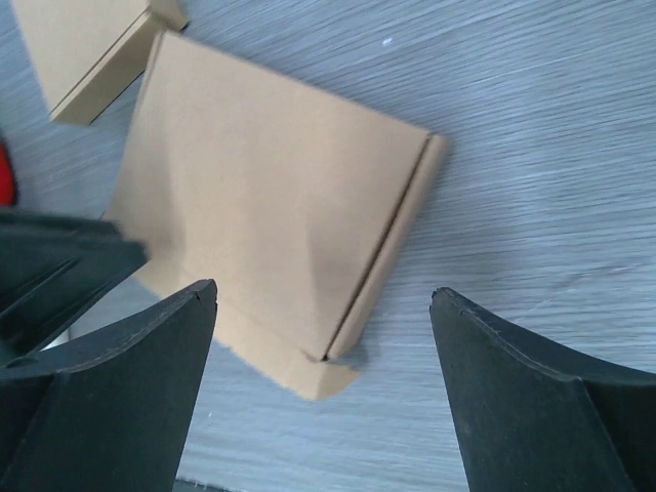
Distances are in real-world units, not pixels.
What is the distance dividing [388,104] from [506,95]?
0.06m

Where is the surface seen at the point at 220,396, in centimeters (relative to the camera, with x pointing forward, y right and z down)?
(29.9, -8.1, 11.3)

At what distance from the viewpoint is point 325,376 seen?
221 mm

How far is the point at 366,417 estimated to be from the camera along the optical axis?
0.813 feet

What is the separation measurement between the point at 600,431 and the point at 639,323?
162 millimetres

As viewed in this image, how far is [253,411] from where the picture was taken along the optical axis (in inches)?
11.30

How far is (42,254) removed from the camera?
0.620 ft

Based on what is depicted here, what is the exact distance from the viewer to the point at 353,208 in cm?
20.5

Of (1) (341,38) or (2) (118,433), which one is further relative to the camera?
(1) (341,38)

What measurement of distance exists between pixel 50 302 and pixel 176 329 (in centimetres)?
12.6

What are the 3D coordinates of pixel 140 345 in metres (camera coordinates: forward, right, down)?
(0.092, -0.043, 0.023)

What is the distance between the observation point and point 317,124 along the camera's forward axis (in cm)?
21.2

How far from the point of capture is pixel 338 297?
21.0cm

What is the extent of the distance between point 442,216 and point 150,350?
0.17 metres

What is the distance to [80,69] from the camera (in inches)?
11.72

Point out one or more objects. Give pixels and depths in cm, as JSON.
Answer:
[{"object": "box", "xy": [256, 204], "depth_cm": 22.9}]

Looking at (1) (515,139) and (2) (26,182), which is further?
(2) (26,182)

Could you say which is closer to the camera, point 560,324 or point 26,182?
point 560,324
